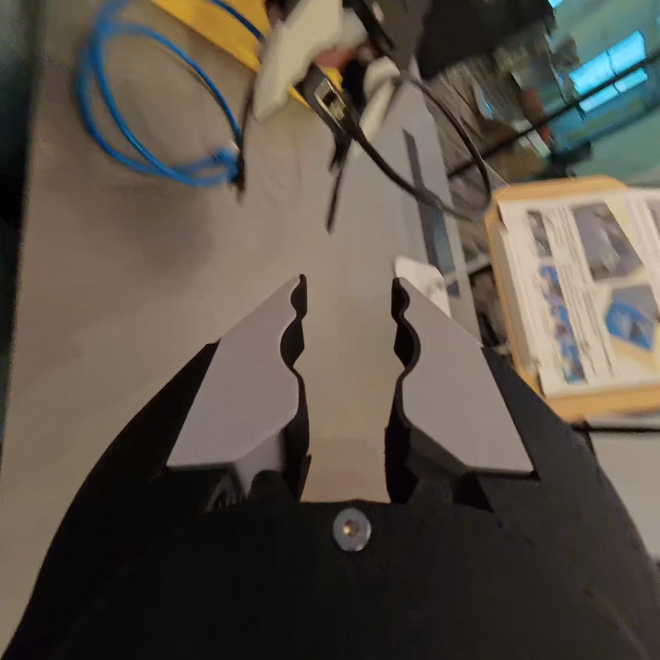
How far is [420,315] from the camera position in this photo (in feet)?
0.34

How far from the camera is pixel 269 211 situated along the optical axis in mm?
389

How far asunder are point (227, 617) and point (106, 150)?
0.35m

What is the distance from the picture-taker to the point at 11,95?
0.935 ft

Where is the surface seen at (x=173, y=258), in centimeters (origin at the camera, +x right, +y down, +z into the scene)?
(-14.5, -6.9, 30.5)

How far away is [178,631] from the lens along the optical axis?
0.04 meters

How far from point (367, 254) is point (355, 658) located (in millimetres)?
494

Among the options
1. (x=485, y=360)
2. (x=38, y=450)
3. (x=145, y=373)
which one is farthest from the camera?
(x=145, y=373)

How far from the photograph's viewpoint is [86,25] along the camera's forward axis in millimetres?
289

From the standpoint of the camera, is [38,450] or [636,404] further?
[636,404]

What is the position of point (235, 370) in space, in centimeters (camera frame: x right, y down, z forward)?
(-2.4, 1.0, 8.7)

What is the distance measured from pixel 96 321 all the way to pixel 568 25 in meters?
7.41

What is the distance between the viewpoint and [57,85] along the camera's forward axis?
0.875 feet

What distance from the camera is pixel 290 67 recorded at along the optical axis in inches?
7.90

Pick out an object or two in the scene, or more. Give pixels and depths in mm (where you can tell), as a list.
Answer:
- switch (327, 96): 213 mm
- grey table (142, 301): 282 mm
- blue cord (135, 96)

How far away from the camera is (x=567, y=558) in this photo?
5.0 centimetres

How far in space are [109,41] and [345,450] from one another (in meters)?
0.49

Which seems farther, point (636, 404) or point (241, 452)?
point (636, 404)
